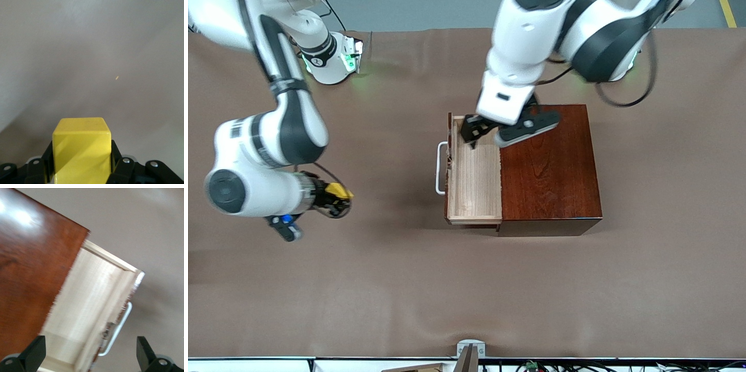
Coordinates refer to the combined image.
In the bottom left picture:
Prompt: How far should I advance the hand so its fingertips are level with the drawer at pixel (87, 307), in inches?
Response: 9.9

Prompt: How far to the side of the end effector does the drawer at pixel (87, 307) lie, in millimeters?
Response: left 26

